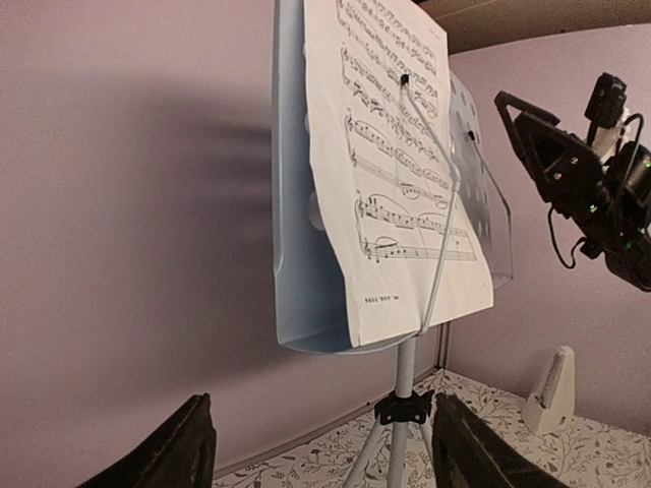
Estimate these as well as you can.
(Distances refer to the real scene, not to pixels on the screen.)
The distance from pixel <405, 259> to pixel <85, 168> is 460 millimeters.
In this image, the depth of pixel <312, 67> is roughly 155 millimeters.
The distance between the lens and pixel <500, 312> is 837 millimeters.
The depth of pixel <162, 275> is 498 millimeters.
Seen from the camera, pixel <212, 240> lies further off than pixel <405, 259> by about 359 millimeters.
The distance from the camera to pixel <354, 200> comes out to 161 millimeters.
